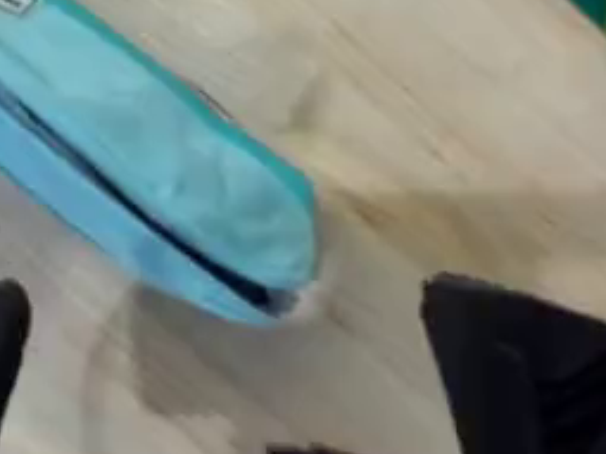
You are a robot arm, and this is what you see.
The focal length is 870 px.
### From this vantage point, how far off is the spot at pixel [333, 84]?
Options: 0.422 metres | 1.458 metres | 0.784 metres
0.422 metres

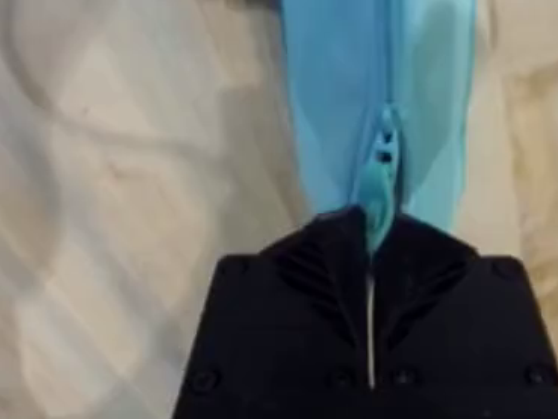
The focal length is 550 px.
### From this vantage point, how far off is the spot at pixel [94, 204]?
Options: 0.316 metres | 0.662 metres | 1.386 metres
0.316 metres

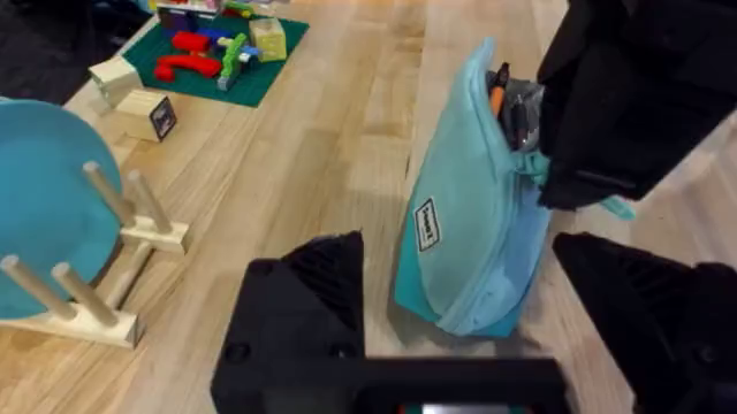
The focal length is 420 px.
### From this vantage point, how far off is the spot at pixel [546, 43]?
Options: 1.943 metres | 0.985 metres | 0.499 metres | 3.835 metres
0.499 metres

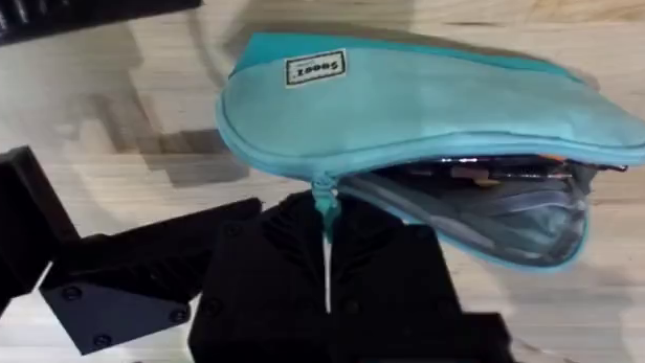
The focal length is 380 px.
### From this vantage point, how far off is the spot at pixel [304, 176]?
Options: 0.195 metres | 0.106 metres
0.195 metres

